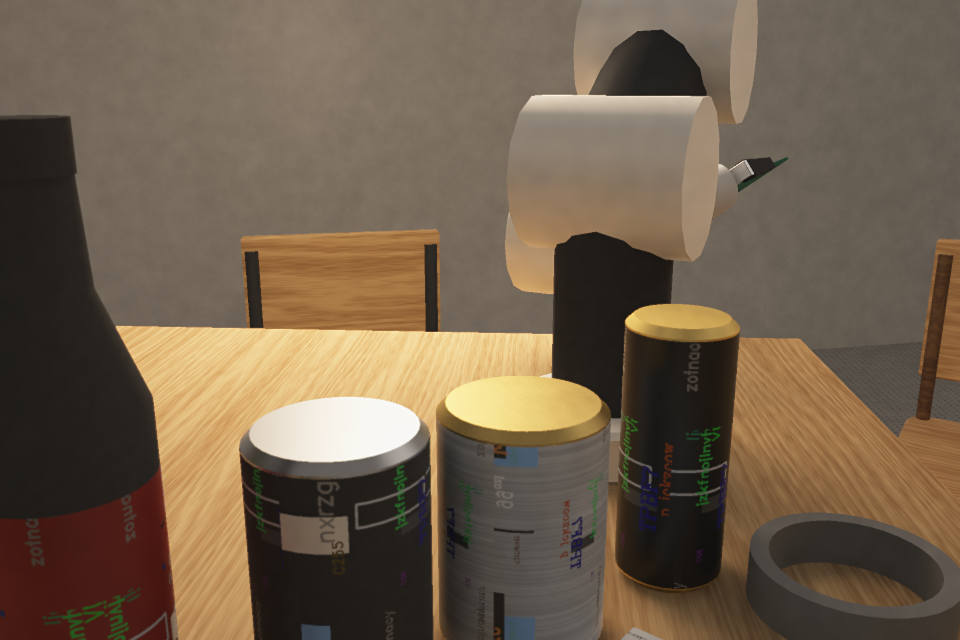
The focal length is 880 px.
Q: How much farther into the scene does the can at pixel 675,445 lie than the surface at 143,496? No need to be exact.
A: 12 cm.
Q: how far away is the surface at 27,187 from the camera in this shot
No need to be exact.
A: 25 cm.
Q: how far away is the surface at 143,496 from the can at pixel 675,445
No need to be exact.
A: 23 cm.
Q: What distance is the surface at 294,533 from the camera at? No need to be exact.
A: 32 cm.
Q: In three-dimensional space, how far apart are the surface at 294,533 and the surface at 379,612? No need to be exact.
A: 5 cm.
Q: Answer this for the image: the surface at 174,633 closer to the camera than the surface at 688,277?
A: Yes.
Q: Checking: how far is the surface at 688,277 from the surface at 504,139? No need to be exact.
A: 99 cm.
